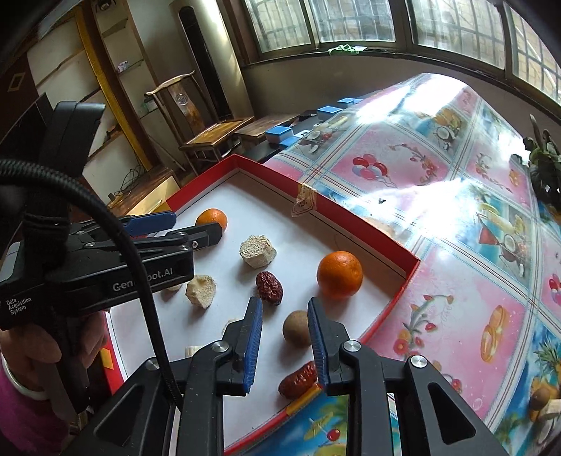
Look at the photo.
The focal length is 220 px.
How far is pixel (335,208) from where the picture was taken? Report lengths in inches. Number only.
7.6

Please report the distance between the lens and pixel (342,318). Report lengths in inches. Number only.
5.9

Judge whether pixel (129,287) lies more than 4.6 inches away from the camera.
no

